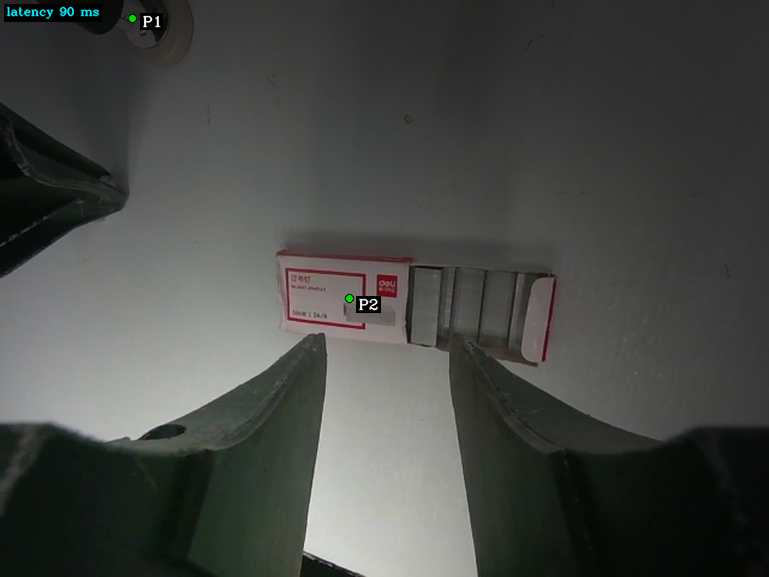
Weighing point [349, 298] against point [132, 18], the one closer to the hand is point [349, 298].
